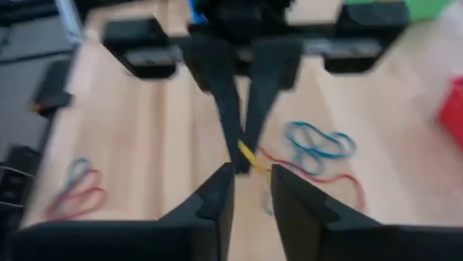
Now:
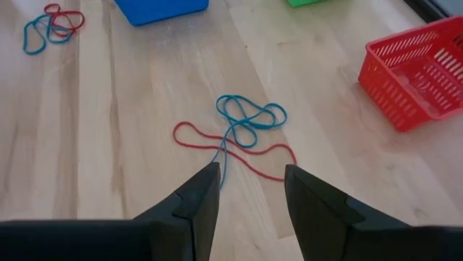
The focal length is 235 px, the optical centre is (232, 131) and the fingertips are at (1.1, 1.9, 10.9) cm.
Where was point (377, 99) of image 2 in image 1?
[459, 136]
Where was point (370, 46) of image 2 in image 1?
[452, 81]
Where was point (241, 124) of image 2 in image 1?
[308, 152]
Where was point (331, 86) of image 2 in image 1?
[405, 119]
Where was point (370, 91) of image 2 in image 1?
[451, 127]
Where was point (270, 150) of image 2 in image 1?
[336, 180]
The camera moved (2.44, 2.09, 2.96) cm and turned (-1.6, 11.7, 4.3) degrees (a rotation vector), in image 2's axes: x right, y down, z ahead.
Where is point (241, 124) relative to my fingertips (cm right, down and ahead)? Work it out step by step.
Same point in image 1: (308, 152)
Lens distortion: small
Without the rotation = (308, 152) rotated by (1.6, -11.7, -4.3) degrees = (259, 141)
Disparity in x = 259 - 241 = 18 px
Pixels from centre = 259 - 232 = 27 px
Depth = (focal length * move right - pixels from centre * move ahead) / disparity = (235 * 2.44 - 27 * 2.96) / 18 = (573.4 - 79.92) / 18 = 493.48 / 18 = 27.4 cm
Right of the camera = (x - centre x) * depth / focal length = (241 - 232) * 27.4 / 235 = 1.0 cm
Down from the camera = (y - centre y) * depth / focal length = (124 - 131) * 27.4 / 235 = -0.8 cm
Offset = (right, down, depth) - fingertips = (1.0, -0.8, 27.4) - (1.1, 1.9, 10.9) = (-0.1, -2.7, 16.5) cm
If I closed now, would that point be between the fingertips? no
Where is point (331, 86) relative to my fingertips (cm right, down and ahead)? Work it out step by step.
Same point in image 1: (405, 119)
Lens distortion: small
Without the rotation = (405, 119) rotated by (1.6, -11.7, -4.3) degrees = (339, 104)
Disparity in y = 104 - 86 = 18 px
Pixels from centre = 104 - 131 = -27 px
Depth = (focal length * move down - pixels from centre * move ahead) / disparity = (235 * 2.09 - (-27) * 2.96) / 18 = (491.15 - (-79.92)) / 18 = 571.07 / 18 = 31.7 cm
Right of the camera: about 13.5 cm
Down from the camera: about -6.0 cm
Offset = (right, down, depth) - fingertips = (13.5, -6.0, 31.7) - (1.1, 1.9, 10.9) = (12.4, -7.9, 20.8) cm
If I closed now, would that point be between the fingertips? no
